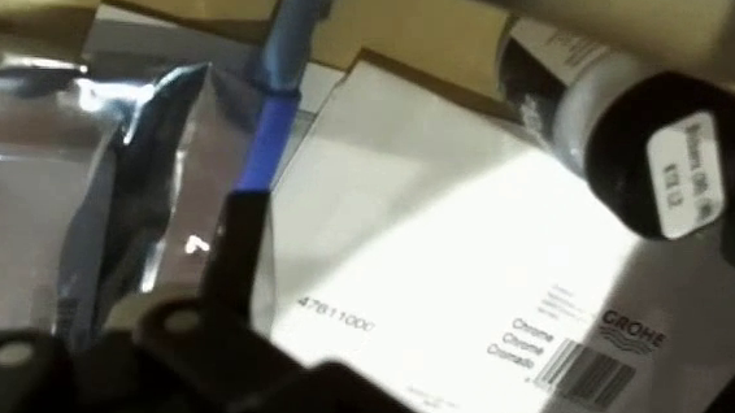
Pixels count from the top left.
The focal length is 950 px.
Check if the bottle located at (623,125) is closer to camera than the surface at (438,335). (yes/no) yes
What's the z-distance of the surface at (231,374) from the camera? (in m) 0.106 m
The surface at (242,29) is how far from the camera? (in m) 0.181 m
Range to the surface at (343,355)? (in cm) 23.1 cm
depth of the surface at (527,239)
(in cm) 22.8 cm
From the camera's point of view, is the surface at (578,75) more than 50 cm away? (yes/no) no
